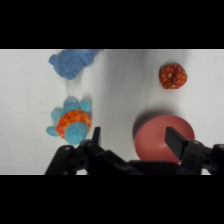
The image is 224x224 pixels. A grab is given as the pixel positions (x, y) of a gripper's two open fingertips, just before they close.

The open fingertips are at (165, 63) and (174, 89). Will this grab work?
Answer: Yes

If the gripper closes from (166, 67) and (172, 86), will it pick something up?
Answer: No

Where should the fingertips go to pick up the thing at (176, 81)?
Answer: [[169, 92], [173, 59]]

